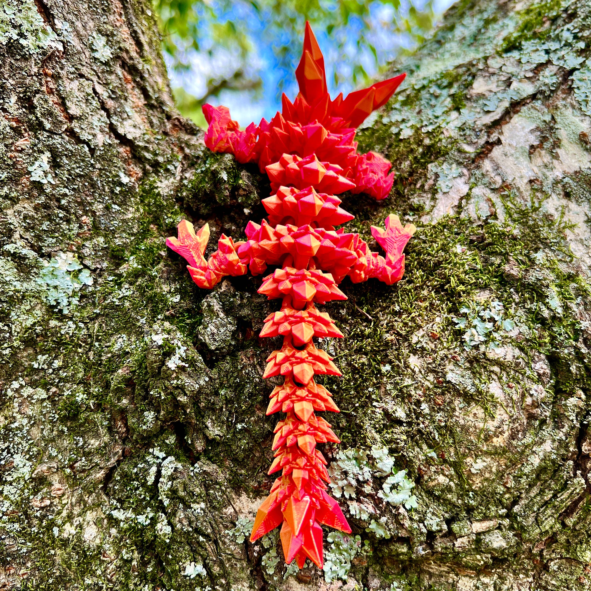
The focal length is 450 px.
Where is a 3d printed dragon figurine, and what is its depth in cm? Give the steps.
Location: (303, 271)
Edge pixels: (299, 565), (307, 23)
Size in the image = sqrt((307 - 299)^2 + (565 - 23)^2) = 542 px
Physical size: about 25.0 cm
Distance = focal length * physical size / size in the image = 450 * 25.0 / 542 = 20.8 cm
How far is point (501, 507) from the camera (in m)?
0.19
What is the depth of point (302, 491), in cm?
17.5
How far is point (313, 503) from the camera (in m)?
0.18
